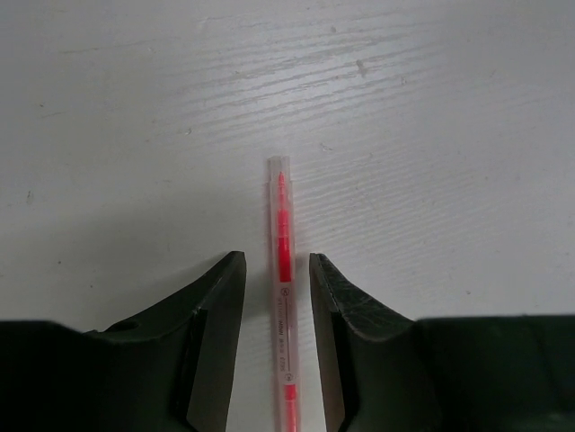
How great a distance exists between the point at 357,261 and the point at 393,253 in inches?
0.74

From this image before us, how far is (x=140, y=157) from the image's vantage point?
0.455ft

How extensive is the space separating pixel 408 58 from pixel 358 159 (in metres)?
0.05

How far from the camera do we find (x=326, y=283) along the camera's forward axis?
0.10m

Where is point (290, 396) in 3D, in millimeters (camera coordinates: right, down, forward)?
(0, 84, 168)

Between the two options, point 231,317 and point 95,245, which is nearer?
point 231,317

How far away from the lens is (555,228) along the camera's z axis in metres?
0.18

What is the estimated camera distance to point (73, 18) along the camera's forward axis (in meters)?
0.13

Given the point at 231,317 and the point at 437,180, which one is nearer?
the point at 231,317

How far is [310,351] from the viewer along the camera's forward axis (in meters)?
0.17

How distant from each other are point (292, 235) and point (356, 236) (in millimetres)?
30

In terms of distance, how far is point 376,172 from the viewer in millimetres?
160

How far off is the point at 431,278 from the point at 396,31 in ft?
0.38

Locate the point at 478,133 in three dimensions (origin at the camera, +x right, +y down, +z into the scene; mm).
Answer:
(90, -42, 167)

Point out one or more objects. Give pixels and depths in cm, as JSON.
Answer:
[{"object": "pink pen", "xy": [283, 261], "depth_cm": 15.6}]

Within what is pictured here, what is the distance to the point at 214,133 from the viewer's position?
0.14 meters

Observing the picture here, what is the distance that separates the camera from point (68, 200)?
0.445ft

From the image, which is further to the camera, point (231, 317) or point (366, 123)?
point (366, 123)
